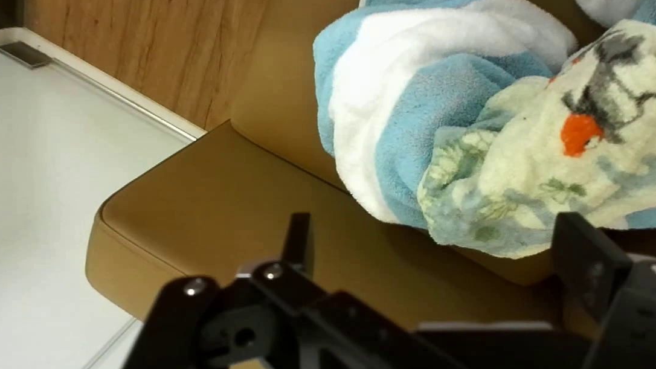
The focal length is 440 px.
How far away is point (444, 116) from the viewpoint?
31.5cm

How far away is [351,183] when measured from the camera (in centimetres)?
42.0

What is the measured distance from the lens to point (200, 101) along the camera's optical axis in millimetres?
1177

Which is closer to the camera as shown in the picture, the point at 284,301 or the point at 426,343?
the point at 426,343

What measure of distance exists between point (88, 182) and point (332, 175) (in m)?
0.678

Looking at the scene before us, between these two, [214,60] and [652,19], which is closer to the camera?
[652,19]

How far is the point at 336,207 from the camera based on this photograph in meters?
0.555

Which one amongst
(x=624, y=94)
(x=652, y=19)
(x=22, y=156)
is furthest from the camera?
(x=22, y=156)

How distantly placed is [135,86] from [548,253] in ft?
3.574

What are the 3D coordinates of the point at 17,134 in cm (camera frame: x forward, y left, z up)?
(102.3, 68.3, 10.9)

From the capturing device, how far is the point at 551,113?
0.247 m

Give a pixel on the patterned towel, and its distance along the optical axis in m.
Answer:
(616,150), 0.244 m

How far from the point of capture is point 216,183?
508 mm

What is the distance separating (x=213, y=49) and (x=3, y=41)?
1.882 ft

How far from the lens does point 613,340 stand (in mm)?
79

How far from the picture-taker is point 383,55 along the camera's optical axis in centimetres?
34.0

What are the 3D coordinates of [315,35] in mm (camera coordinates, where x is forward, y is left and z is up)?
(493, 13, 164)

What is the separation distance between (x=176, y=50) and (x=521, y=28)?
0.952 meters
